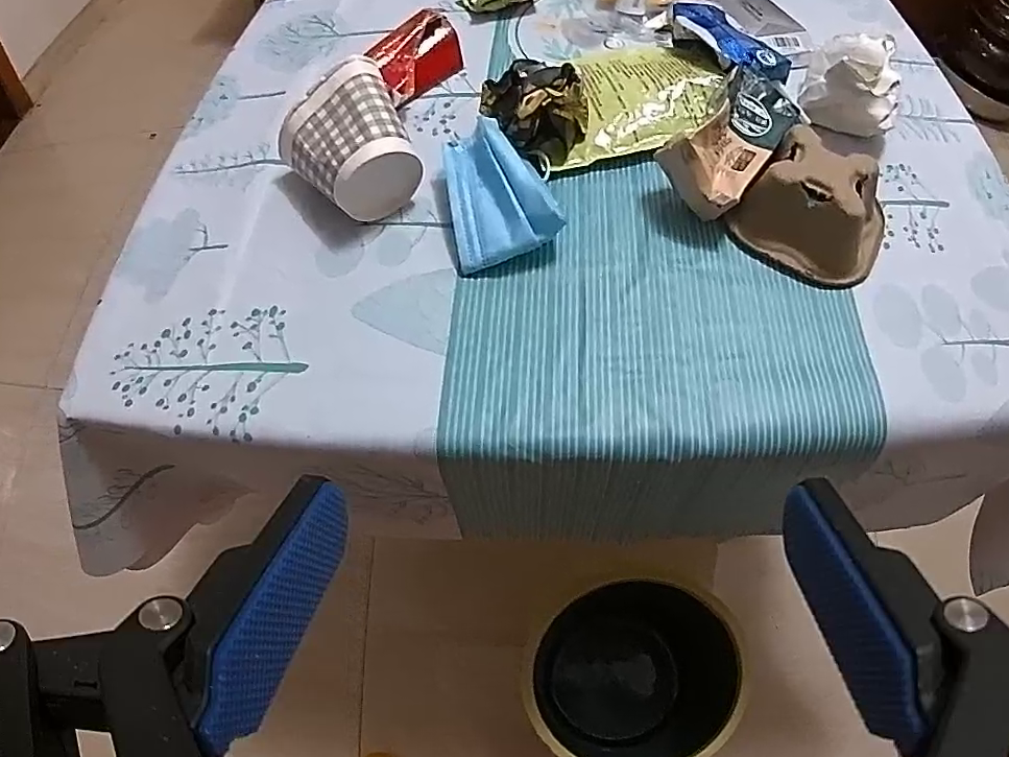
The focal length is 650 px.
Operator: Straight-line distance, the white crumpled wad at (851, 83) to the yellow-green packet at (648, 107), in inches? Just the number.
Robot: 6.1
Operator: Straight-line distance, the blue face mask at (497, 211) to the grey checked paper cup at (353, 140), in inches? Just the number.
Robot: 3.9
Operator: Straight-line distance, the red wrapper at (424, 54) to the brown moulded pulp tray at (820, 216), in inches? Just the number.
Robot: 12.3
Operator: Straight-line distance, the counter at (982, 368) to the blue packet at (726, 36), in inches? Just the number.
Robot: 12.4
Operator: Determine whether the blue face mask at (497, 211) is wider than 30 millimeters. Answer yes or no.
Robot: Yes.
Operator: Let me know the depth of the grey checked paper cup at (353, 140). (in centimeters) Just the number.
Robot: 36.7
